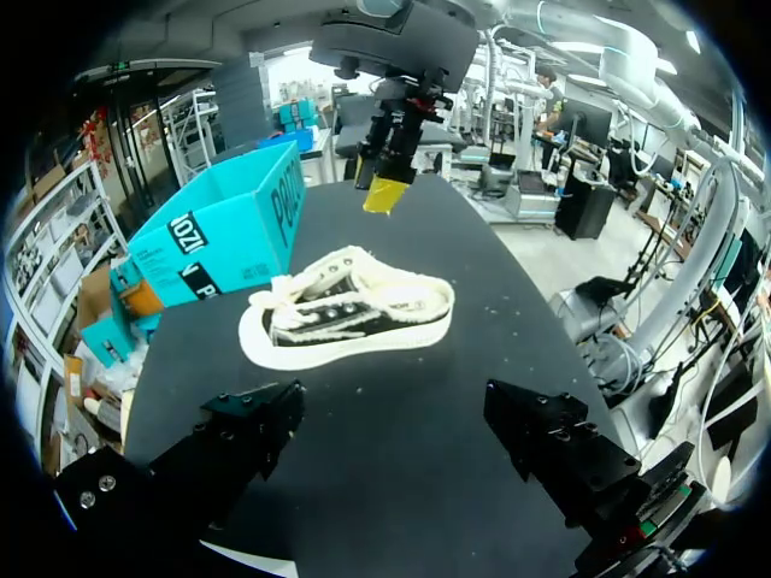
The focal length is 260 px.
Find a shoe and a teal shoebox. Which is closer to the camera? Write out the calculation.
Shoe: pixel (352, 304), depth ≈ 22.8 cm
Teal shoebox: pixel (221, 237), depth ≈ 30.2 cm
Comparison: 22.8 < 30.2
Closer: shoe
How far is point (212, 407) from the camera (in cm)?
6.1
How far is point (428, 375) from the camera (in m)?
0.271
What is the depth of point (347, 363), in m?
0.285
